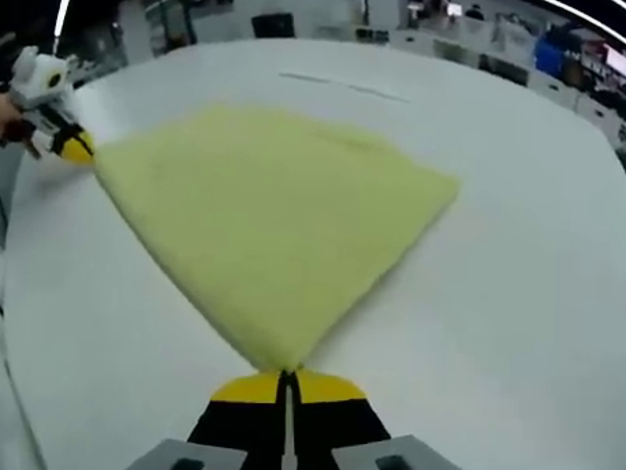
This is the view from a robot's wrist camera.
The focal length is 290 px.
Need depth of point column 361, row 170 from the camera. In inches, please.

Roughly 9.4 in.

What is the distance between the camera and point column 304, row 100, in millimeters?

Around 405 mm.

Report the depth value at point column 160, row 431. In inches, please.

The depth is 4.0 in.

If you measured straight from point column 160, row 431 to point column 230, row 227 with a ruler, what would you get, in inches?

I get 5.5 in.

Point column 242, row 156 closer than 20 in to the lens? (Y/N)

Y

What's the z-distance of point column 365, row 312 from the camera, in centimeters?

Somewhere near 15.2 cm.

